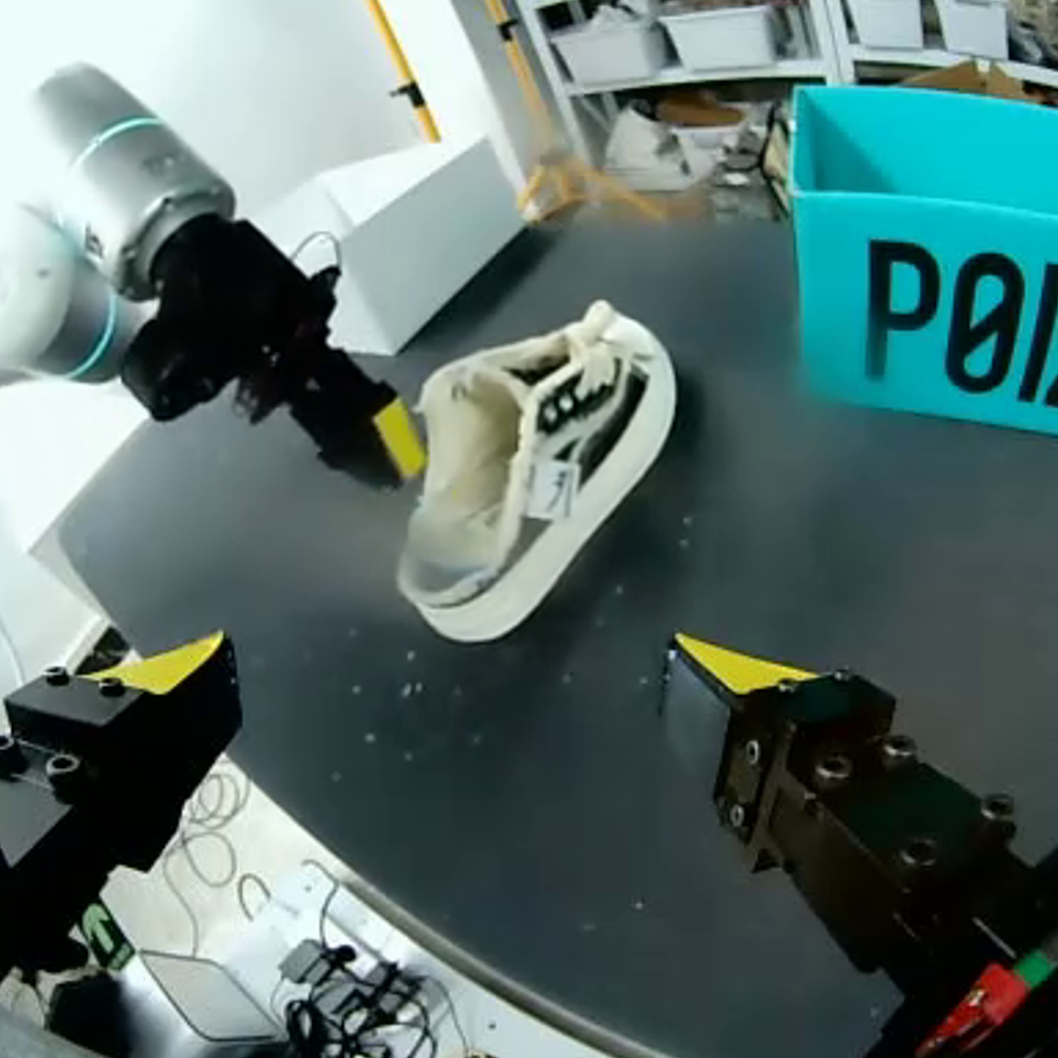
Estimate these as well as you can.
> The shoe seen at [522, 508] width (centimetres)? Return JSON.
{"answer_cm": 13.7}
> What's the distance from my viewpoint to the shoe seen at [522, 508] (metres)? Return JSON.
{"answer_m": 0.313}
